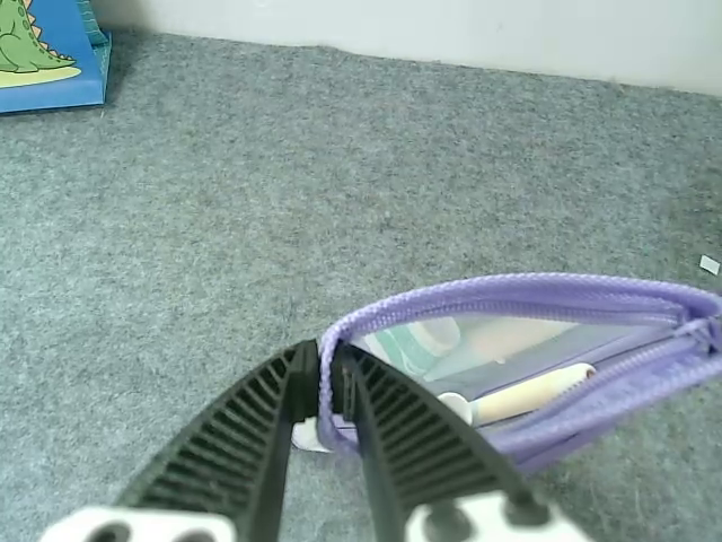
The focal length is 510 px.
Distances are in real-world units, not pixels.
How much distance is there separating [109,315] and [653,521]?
356 mm

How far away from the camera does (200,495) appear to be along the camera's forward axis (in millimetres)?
82

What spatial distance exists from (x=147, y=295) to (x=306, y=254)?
4.34 inches

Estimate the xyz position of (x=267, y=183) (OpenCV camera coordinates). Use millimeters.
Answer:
(-64, -64, 394)

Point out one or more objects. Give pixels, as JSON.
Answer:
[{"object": "green dinosaur", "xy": [45, 51]}]

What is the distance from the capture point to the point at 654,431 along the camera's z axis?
315mm

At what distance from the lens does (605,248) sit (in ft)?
1.24

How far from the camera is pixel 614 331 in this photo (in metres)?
0.15

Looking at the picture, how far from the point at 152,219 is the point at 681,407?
0.37 meters

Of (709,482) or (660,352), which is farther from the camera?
(709,482)

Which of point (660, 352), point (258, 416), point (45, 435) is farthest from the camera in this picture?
point (45, 435)

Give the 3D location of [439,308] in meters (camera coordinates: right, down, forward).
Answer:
(0.025, 0.012, 0.147)

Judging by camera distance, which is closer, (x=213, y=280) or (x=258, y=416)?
(x=258, y=416)

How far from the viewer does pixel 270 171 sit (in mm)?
401

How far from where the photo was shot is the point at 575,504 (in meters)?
0.30

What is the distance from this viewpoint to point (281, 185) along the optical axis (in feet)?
1.29

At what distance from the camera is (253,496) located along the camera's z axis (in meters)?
0.08

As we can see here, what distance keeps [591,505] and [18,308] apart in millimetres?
370
